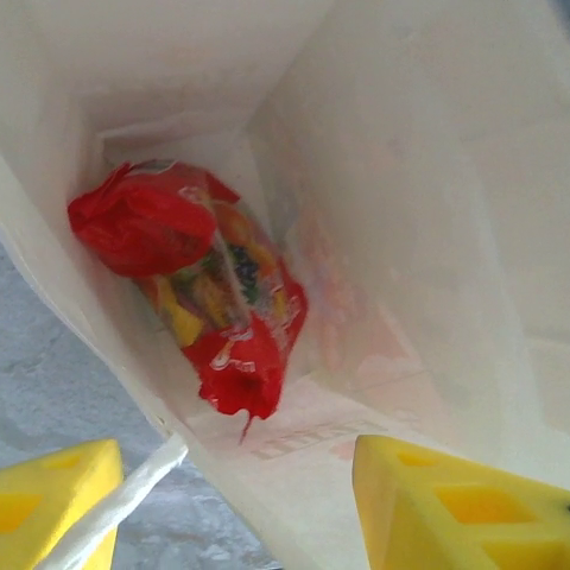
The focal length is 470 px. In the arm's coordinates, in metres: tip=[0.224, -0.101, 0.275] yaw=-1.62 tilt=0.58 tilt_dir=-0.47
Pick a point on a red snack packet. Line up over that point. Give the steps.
Red snack packet: at (163, 222)
Spot straight below the gripper: (143, 359)
Error right in the image: about 0.001 m
Error up in the image: about 0.079 m
Image right, in the arm's axes = (cos(yaw), sin(yaw)) = (cos(-1.62), sin(-1.62)) = (-0.049, -0.999)
Image up, in the arm's axes = (-sin(yaw), cos(yaw)) = (0.999, -0.049)
Move = error right * image right + error up * image up = 0.001 * (-0.049, -0.999) + 0.079 * (0.999, -0.049) = (0.079, -0.005) m
New position = tip + move = (0.224, -0.101) + (0.079, -0.005) = (0.303, -0.106) m
Length of the move = sqrt(0.079^2 + (-0.005)^2) = 0.079 m
Lined up to begin with (within 0.02 m)? 0.079 >= 0.02, so no
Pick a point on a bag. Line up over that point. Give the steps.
Bag: at (420, 178)
Spot straight below the gripper: (143, 359)
Error right in the image: about 0.100 m
Error up in the image: about 0.088 m
Image right, in the arm's axes = (cos(yaw), sin(yaw)) = (cos(-1.62), sin(-1.62)) = (-0.049, -0.999)
Image up, in the arm's axes = (-sin(yaw), cos(yaw)) = (0.999, -0.049)
Move = error right * image right + error up * image up = 0.100 * (-0.049, -0.999) + 0.088 * (0.999, -0.049) = (0.083, -0.104) m
New position = tip + move = (0.224, -0.101) + (0.083, -0.104) = (0.307, -0.205) m
Length of the move = sqrt(0.083^2 + (-0.104)^2) = 0.133 m
Lined up to begin with (within 0.02 m)? 0.133 >= 0.02, so no
